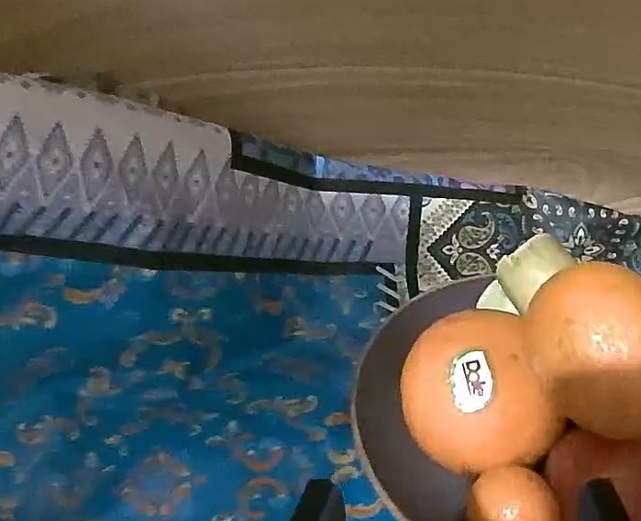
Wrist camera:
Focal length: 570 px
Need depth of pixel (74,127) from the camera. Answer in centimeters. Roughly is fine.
19
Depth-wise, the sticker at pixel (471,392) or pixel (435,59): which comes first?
sticker at pixel (471,392)
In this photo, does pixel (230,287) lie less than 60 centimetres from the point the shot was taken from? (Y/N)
Y.
